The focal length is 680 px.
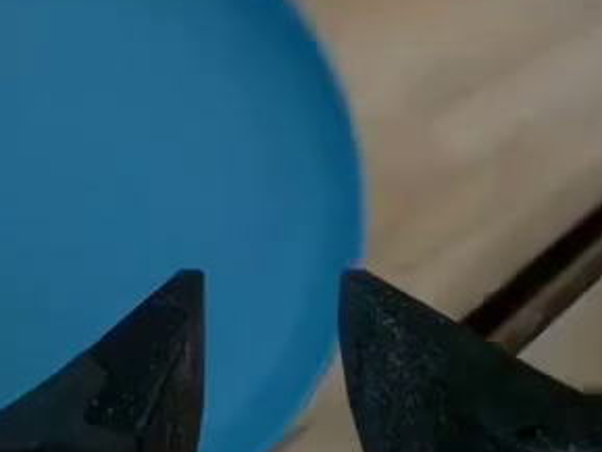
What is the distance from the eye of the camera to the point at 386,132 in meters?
0.269

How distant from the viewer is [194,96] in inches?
9.03

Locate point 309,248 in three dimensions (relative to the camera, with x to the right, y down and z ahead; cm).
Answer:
(0.2, 0.8, 23.9)

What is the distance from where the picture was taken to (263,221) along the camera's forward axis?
0.766ft

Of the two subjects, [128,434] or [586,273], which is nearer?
[128,434]

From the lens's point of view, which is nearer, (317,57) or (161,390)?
(161,390)

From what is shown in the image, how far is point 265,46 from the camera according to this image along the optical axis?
238 millimetres

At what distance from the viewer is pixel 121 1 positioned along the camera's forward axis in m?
0.223

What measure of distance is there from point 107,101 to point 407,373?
0.167 m

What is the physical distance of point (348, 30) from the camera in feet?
0.892

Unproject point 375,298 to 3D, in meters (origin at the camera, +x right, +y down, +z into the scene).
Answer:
(0.010, 0.010, 0.095)

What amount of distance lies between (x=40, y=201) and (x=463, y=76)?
0.602ft

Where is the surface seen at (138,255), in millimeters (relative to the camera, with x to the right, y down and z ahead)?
(-53, 9, 214)

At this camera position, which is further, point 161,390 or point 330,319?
point 330,319

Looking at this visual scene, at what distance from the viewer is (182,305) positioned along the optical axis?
8.9 centimetres

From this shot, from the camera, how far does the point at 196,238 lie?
22.3 cm

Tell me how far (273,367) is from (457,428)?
0.160m

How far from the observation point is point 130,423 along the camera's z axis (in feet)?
0.197

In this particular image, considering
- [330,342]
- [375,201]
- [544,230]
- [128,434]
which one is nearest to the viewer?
[128,434]

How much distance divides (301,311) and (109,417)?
17.4 centimetres

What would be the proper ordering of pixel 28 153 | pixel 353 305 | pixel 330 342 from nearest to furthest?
pixel 353 305
pixel 28 153
pixel 330 342

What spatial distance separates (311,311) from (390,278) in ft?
0.125
